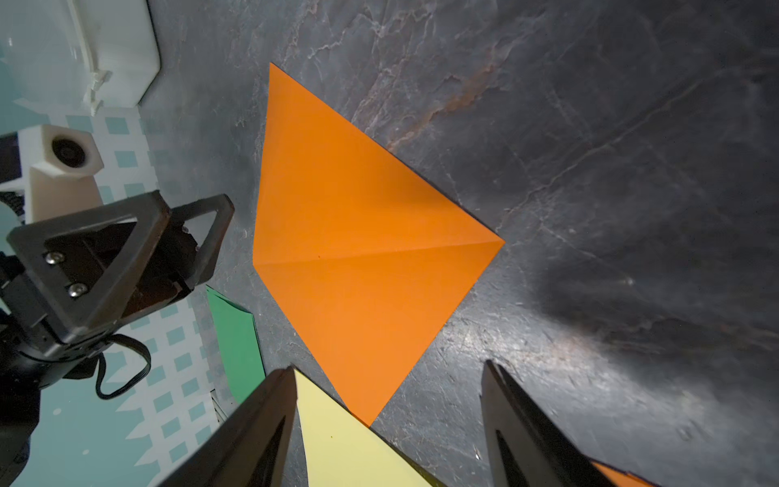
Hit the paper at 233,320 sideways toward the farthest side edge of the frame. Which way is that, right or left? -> Right.
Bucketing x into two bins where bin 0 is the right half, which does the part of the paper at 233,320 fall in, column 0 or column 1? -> Column 1.
